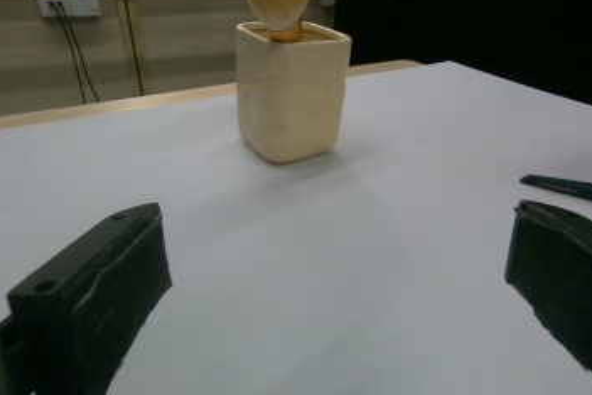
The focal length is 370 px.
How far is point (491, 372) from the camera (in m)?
0.18
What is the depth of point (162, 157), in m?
0.34
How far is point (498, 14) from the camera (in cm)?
108.2
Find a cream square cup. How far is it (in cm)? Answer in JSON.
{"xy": [289, 73], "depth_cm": 28.5}
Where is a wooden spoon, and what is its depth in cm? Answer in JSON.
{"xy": [274, 14], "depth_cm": 24.0}
